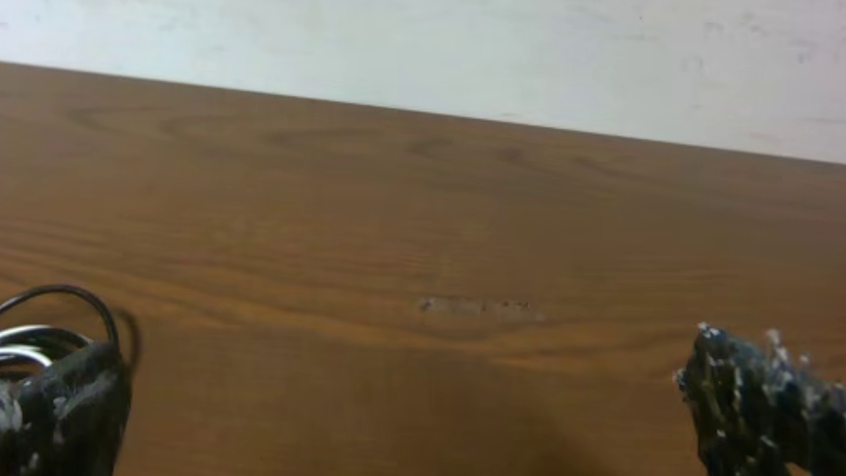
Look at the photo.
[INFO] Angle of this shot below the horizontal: 37 deg
